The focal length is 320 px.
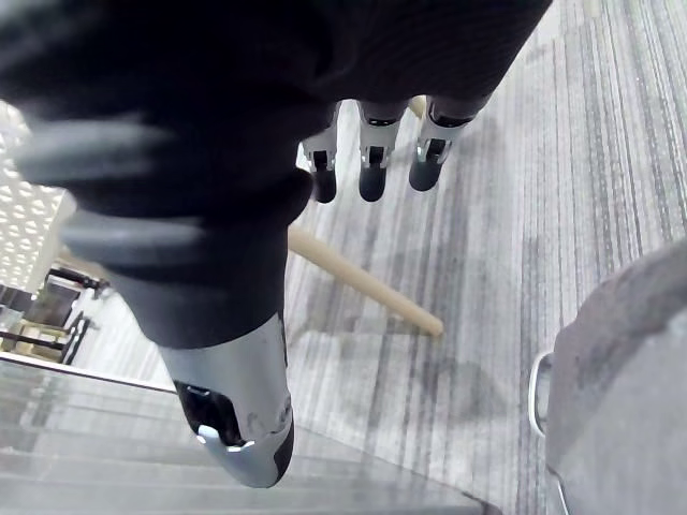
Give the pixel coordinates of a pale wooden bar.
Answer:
[365,283]

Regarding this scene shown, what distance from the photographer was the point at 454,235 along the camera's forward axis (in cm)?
50.3

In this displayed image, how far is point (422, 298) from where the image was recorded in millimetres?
497

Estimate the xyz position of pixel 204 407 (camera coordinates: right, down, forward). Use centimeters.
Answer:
(-2.4, 2.5, 5.9)

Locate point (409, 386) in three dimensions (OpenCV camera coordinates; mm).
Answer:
(104, 163, 452)

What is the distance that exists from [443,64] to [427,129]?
82 mm

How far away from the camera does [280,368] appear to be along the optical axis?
6.5 centimetres

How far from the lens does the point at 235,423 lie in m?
0.06

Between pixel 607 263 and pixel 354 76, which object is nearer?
pixel 354 76

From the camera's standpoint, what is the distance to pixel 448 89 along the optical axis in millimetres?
69

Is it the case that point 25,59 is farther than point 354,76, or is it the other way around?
point 354,76

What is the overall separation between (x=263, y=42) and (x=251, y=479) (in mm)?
82

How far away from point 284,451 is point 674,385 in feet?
0.54

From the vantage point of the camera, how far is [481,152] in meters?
0.53

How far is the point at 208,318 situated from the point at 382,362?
479 millimetres

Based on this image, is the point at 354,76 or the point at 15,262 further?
the point at 15,262

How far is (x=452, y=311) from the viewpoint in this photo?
454 millimetres

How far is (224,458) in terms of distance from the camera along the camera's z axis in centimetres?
6.7
